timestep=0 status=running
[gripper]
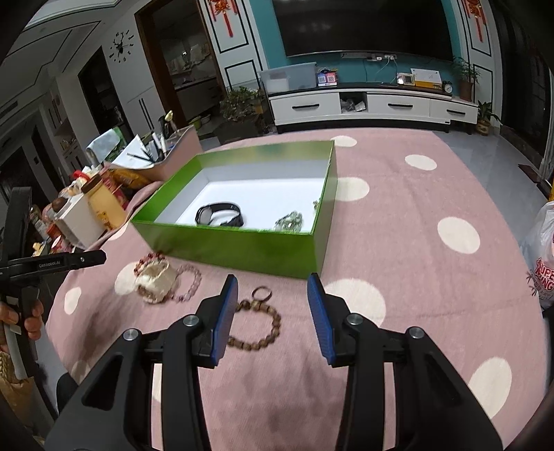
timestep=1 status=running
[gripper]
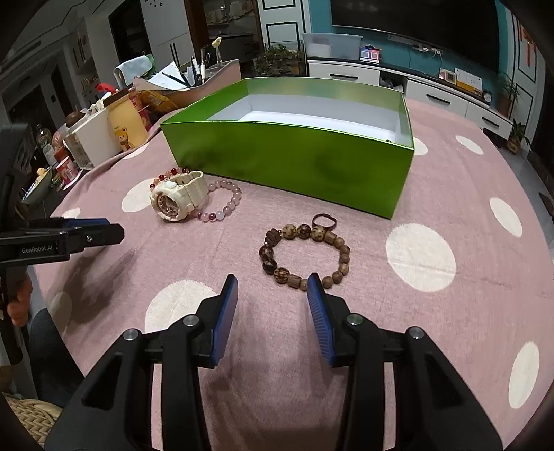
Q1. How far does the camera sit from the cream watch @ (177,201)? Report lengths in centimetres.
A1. around 18.1 cm

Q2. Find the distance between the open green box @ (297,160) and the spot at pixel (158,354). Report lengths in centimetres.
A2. around 16.8 cm

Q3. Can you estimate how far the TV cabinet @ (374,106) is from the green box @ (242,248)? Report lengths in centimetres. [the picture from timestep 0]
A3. around 180.5 cm

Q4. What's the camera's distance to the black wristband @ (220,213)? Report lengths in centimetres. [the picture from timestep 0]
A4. around 34.6 cm

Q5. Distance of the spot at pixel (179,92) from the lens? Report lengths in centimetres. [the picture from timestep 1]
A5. around 40.6 cm

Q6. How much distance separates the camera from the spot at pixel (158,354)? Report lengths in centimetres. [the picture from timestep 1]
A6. around 6.4 cm

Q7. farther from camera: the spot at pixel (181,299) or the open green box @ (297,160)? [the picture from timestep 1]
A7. the open green box @ (297,160)

